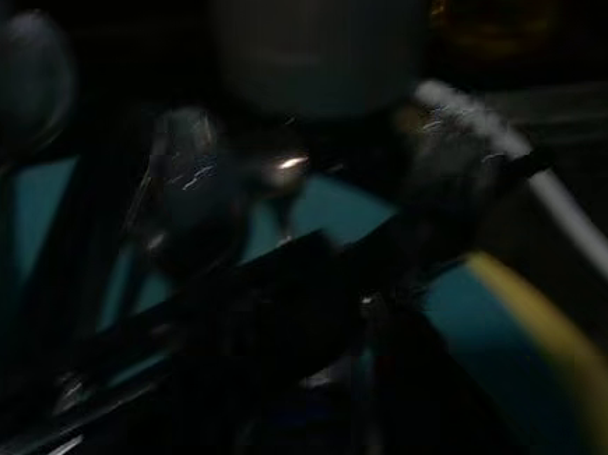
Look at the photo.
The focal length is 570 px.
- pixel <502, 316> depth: 6in
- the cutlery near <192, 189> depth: 7in
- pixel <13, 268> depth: 6in
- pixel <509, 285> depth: 6in
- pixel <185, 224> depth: 7in
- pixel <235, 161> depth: 7in
